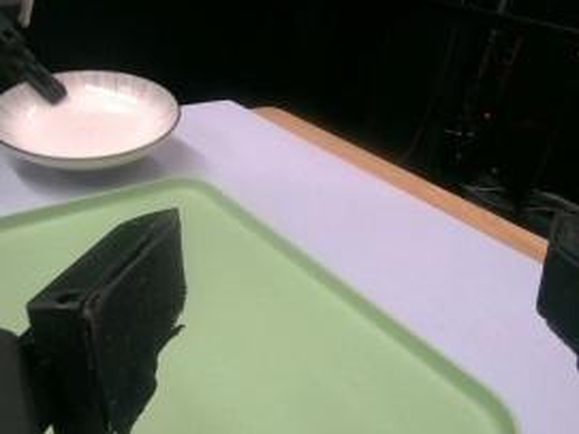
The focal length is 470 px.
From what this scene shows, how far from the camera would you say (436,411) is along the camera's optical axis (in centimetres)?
28.3

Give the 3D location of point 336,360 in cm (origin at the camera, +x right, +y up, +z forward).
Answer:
(3.2, -9.6, 31.1)

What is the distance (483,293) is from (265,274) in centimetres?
19.1

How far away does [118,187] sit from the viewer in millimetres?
479

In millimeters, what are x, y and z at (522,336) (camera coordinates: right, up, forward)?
(185, -95, 357)

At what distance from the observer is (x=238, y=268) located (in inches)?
15.12

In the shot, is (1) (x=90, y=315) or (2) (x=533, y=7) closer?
(1) (x=90, y=315)

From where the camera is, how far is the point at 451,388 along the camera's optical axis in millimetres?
299

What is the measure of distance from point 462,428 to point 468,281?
0.165 meters

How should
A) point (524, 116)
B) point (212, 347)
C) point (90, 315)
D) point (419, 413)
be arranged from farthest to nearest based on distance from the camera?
1. point (524, 116)
2. point (212, 347)
3. point (419, 413)
4. point (90, 315)

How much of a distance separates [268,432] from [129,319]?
0.216 metres

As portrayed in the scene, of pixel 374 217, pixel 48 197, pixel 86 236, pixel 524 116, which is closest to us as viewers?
pixel 86 236

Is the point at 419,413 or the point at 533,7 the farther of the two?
the point at 533,7

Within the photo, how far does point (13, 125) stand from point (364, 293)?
0.393m

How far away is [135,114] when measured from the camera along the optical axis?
1.796ft

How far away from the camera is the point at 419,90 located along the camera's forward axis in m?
1.774

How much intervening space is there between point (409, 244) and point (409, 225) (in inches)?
1.53

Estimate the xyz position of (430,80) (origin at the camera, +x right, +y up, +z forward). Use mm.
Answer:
(534, 516, 1722)

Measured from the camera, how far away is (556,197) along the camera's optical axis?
1.931 metres

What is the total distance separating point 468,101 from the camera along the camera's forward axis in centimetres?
192.6

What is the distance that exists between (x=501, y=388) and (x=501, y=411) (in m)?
0.035

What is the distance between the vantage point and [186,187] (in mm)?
480

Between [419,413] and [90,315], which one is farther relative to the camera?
[419,413]
